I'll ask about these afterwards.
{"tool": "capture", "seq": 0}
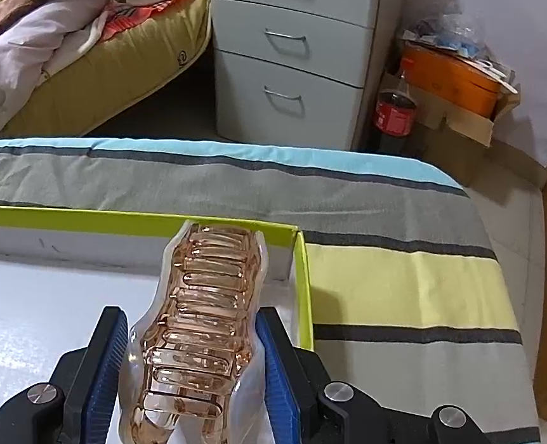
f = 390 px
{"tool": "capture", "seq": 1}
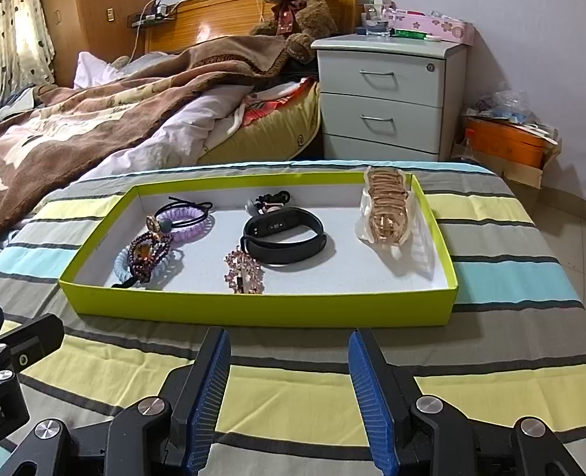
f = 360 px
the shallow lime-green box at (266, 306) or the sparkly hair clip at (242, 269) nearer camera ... shallow lime-green box
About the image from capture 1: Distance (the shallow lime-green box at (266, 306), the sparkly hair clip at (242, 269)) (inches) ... 2
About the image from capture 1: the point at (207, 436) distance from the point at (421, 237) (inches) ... 10
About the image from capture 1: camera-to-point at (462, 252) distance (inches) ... 11
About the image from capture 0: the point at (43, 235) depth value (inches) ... 6
